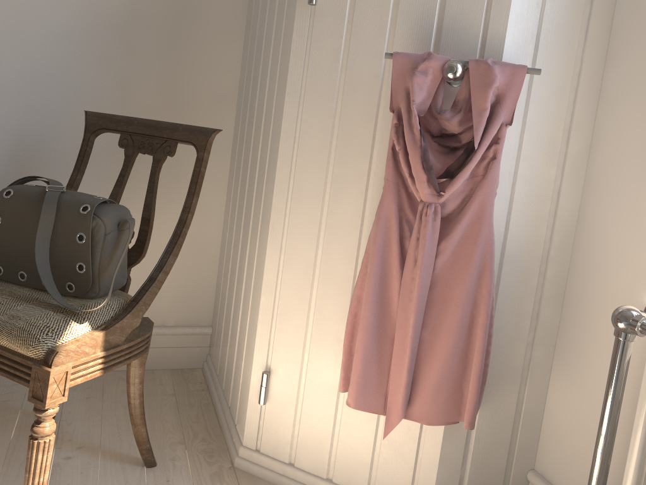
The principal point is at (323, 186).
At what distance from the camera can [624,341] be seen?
41.8 inches

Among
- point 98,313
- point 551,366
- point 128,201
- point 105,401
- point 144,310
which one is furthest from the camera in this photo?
point 128,201

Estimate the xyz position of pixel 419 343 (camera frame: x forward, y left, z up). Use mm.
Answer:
(1254, -218, -353)

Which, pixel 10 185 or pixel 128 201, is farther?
pixel 128 201

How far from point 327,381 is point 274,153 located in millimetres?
593

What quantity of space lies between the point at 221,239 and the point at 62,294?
2.65ft

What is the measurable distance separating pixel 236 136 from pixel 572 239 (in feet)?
3.70

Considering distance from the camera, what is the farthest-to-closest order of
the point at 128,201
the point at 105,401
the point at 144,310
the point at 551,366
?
the point at 128,201, the point at 105,401, the point at 551,366, the point at 144,310

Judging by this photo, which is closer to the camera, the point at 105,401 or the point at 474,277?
the point at 474,277

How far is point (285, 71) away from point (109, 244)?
0.60 meters

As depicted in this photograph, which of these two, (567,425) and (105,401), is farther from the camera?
(105,401)

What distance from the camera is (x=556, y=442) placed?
52.3 inches

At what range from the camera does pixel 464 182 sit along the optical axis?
47.9 inches

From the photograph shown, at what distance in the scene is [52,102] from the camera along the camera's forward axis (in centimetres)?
178

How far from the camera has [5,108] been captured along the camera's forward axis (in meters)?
1.74

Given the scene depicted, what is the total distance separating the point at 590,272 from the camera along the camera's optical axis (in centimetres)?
128

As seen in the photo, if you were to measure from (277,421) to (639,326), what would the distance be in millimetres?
897

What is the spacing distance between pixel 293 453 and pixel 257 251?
532mm

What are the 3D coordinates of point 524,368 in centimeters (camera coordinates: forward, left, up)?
(134, -48, -44)

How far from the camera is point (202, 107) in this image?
1.94m

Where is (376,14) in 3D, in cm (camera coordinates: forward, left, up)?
(130, -13, 40)

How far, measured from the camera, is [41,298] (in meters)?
1.20

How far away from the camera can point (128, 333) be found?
1227mm
